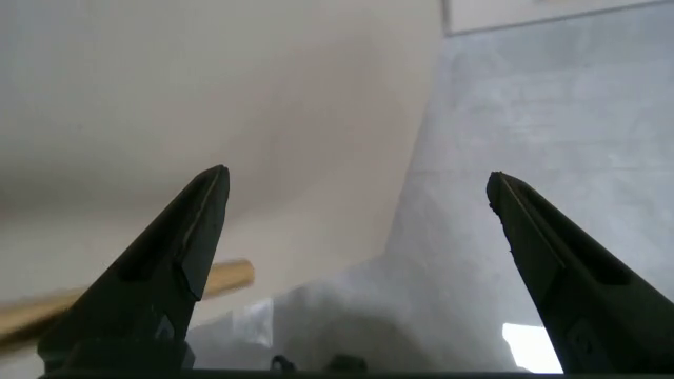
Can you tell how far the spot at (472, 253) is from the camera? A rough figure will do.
648 mm
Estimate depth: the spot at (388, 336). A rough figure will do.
685 mm
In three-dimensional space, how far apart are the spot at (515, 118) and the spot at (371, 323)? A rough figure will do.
483 mm
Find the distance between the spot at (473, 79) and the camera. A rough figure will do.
652 mm
